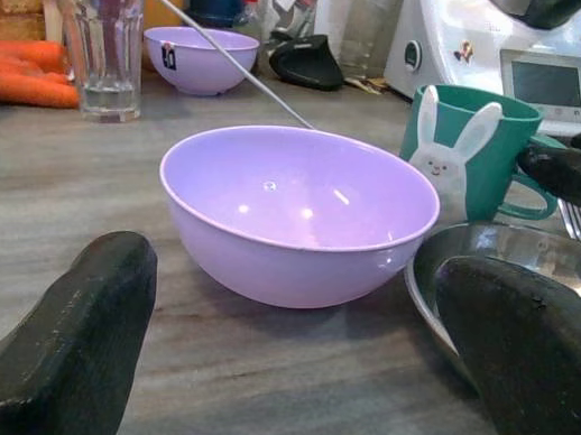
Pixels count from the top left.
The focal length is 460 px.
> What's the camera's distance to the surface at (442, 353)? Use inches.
8.8 inches
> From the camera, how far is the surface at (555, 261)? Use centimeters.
27.5 centimeters
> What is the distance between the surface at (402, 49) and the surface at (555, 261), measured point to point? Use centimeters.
45.9 centimeters
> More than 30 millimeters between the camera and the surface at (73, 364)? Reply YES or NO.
YES
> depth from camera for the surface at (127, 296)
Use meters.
0.080 meters
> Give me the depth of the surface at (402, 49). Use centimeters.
65.2 centimeters
